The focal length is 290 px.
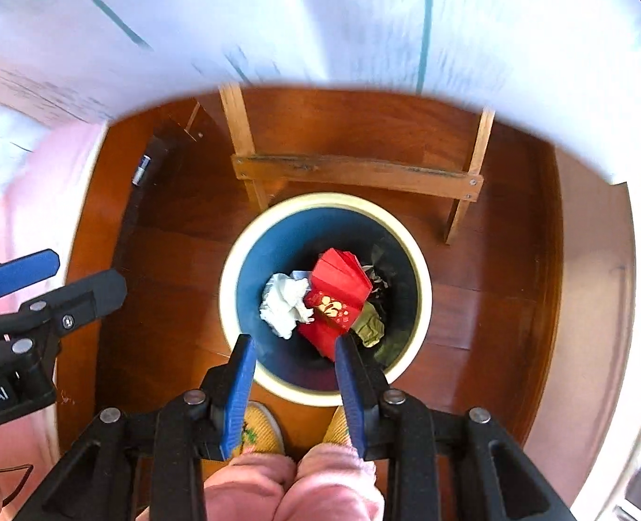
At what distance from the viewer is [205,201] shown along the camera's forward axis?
0.651m

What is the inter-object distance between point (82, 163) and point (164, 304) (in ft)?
1.301

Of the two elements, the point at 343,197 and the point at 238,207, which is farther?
the point at 238,207

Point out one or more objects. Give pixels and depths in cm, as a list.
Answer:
- crumpled white paper [282,304]: 40.0 cm
- cross rail [355,169]: 43.1 cm

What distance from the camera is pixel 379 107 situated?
63.2cm

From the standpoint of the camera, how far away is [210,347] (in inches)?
23.31

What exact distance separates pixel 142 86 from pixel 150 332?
683 mm

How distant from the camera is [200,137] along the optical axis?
0.688 meters

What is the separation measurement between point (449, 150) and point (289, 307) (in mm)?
507

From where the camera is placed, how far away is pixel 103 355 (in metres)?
0.628

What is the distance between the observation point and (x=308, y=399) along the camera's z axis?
0.948 ft

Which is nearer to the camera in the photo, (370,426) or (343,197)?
(370,426)

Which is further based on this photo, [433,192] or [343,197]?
[433,192]

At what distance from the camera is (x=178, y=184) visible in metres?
0.674

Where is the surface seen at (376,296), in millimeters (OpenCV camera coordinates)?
(90, 58, 458)

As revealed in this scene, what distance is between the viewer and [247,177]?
48.9 centimetres

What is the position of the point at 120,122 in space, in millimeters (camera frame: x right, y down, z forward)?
(-380, -272, 409)

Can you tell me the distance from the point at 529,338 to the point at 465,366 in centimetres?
16.9
